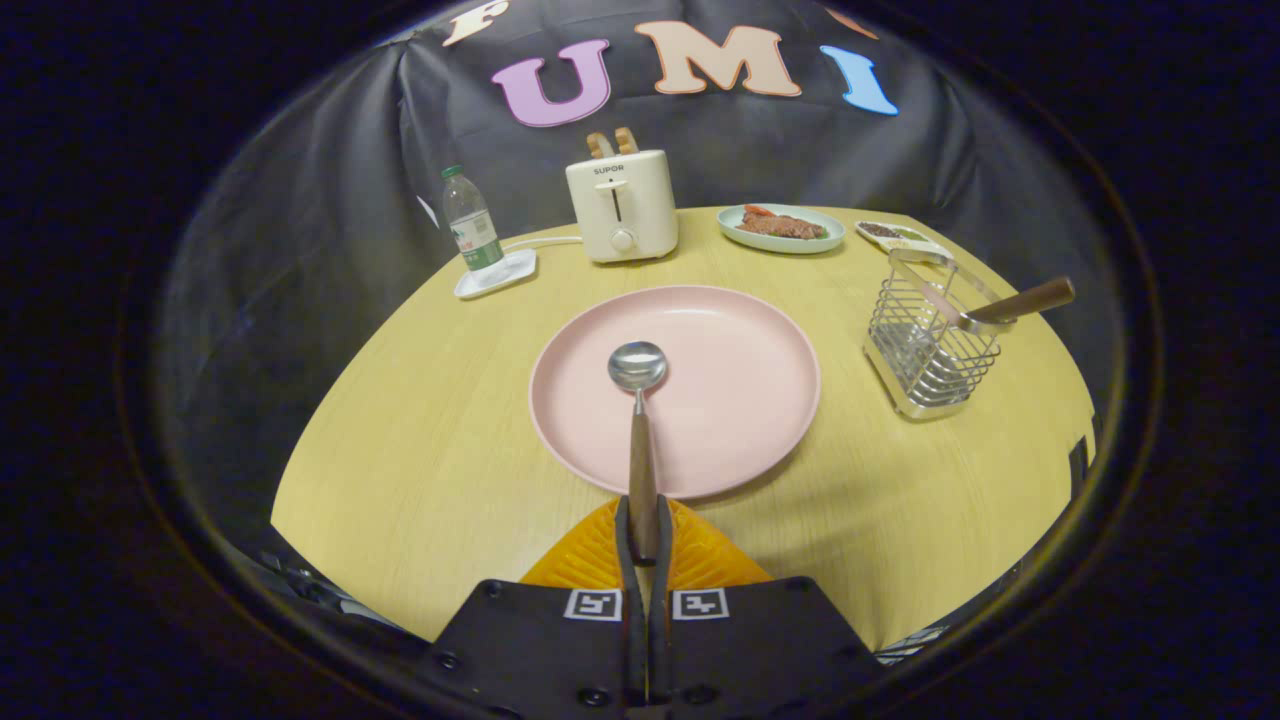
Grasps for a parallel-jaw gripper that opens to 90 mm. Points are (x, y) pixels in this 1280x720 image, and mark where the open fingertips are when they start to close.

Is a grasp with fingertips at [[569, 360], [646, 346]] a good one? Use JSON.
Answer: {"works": false, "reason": "slips"}

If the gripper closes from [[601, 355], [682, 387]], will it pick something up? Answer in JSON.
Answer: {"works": true}

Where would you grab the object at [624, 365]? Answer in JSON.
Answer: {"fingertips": [[596, 378], [680, 361]]}

